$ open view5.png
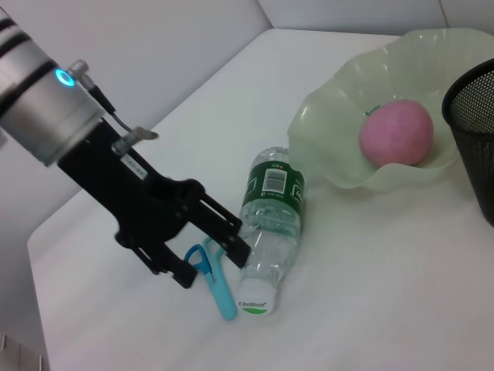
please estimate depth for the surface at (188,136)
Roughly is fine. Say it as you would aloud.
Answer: Seventy-six centimetres.
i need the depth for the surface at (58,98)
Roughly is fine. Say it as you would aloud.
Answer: Thirty-two centimetres.
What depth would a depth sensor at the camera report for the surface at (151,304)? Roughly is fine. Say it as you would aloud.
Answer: Fifty-one centimetres.
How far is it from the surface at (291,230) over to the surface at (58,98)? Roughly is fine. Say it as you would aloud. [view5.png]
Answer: Twenty-two centimetres.
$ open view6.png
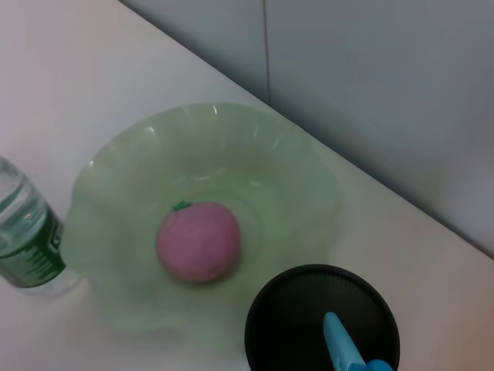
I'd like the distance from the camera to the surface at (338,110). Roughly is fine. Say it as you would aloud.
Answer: Forty-three centimetres.
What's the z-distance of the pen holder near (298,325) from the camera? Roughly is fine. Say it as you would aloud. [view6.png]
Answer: Twenty-six centimetres.
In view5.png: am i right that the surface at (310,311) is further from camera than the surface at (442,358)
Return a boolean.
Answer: True
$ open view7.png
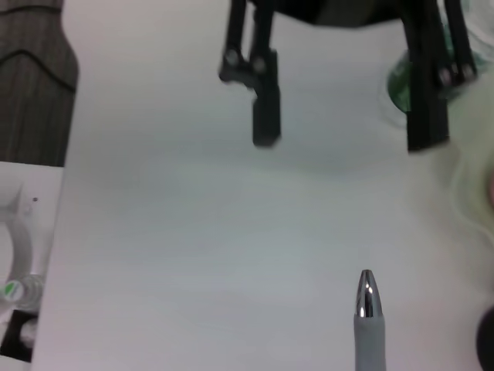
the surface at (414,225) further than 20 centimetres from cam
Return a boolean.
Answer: True
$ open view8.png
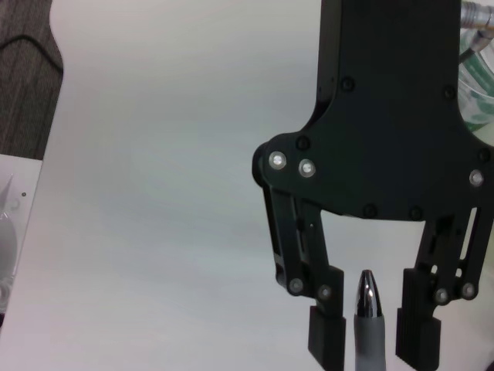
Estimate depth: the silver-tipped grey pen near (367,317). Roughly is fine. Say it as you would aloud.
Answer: Seventeen centimetres.
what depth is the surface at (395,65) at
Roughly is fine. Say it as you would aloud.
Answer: Fifteen centimetres.
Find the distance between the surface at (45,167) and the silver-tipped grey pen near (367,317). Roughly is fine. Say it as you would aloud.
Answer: Thirty centimetres.
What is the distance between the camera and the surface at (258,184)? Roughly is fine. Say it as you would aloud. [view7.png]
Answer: Forty-two centimetres.
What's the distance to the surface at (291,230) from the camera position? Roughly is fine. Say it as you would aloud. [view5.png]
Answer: Forty-two centimetres.
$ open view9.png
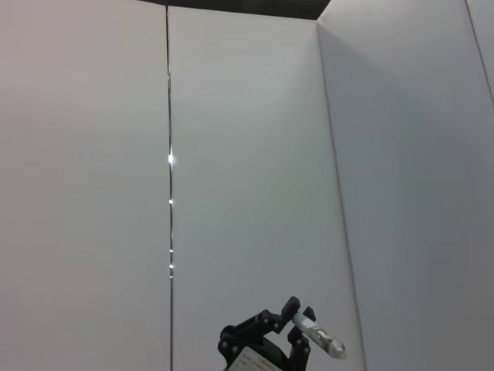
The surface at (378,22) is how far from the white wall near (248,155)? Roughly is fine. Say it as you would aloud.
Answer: Thirty-five centimetres.
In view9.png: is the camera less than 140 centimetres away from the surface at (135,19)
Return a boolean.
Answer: True
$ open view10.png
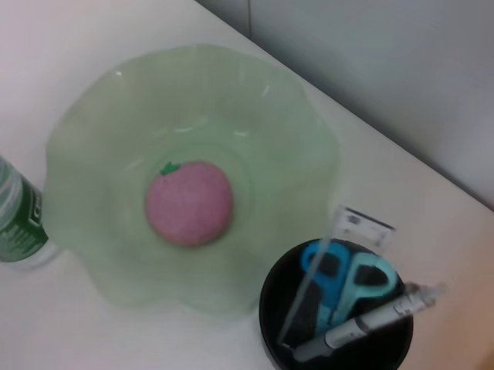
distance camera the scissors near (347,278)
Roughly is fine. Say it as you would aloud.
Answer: Twenty-seven centimetres.
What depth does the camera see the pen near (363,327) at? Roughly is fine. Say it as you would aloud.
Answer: Twenty-five centimetres.
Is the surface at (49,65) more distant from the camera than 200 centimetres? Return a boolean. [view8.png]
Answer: False
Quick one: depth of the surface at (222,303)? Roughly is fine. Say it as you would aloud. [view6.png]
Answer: Thirty-seven centimetres.
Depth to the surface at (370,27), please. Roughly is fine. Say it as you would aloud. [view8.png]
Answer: Fourteen centimetres.
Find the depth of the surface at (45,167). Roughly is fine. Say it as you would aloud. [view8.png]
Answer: Thirty-eight centimetres.
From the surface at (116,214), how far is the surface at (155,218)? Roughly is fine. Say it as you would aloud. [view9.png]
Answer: Seven centimetres.
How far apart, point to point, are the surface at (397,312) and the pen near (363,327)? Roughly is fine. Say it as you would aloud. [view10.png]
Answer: Two centimetres.
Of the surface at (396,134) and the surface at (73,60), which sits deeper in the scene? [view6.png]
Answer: The surface at (73,60).
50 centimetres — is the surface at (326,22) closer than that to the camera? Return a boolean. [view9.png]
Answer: False
